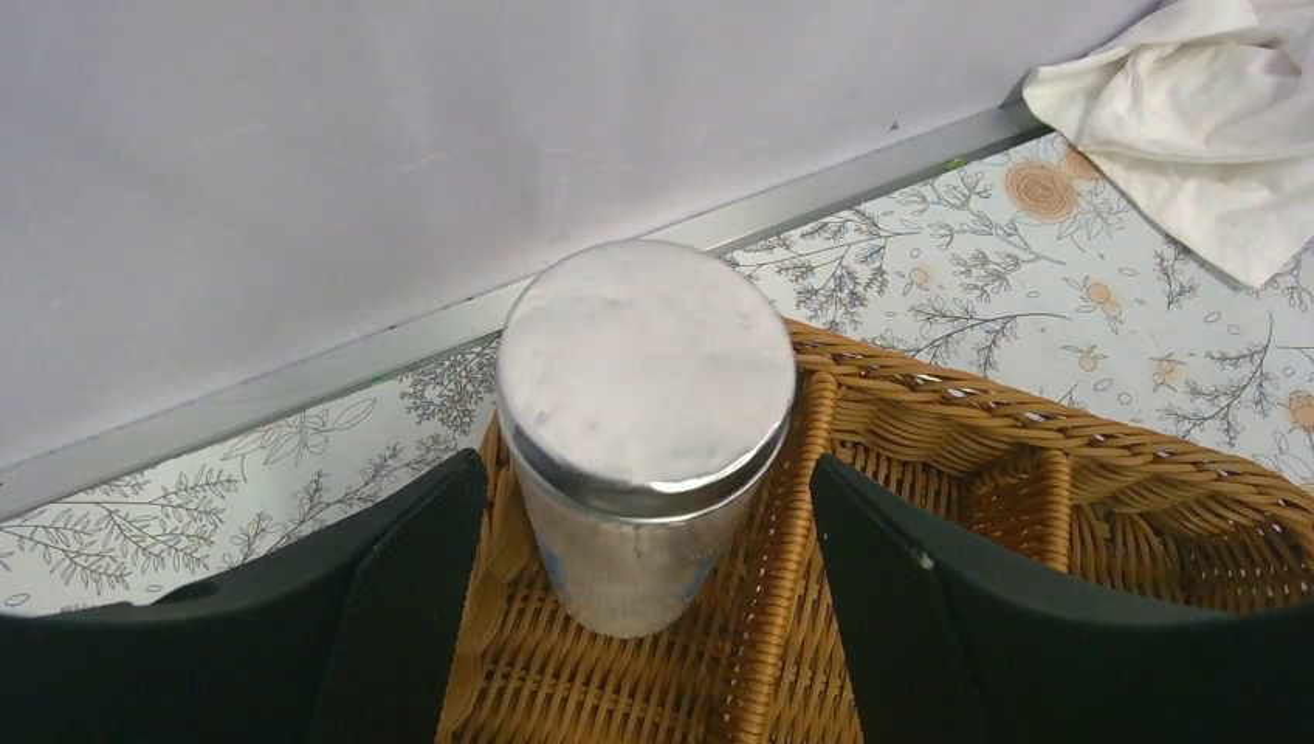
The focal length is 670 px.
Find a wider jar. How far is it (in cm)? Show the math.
Position in the image: (645, 357)
Endpoints: (518, 473), (793, 386)
Apparent size = sqrt((793 - 518)^2 + (473 - 386)^2) = 288 px
True size: about 5.4 cm
Depth = focal length * true size / apparent size = 670 * 5.4 / 288 = 12.6 cm
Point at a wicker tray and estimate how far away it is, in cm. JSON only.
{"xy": [1138, 510], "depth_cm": 27.2}
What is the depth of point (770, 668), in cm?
19.8
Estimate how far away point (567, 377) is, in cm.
12.2
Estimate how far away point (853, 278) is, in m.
0.330
